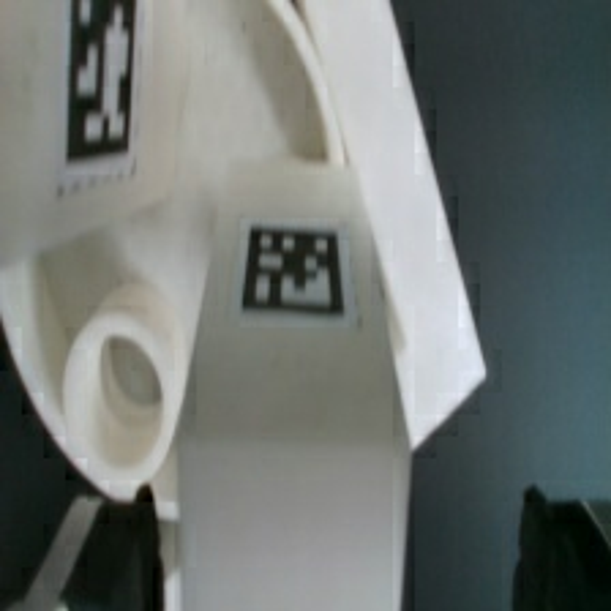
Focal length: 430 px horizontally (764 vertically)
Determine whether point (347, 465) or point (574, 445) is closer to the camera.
point (347, 465)
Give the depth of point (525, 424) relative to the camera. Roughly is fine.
18 centimeters
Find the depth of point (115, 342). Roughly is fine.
16 centimeters
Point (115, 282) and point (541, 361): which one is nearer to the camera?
point (115, 282)
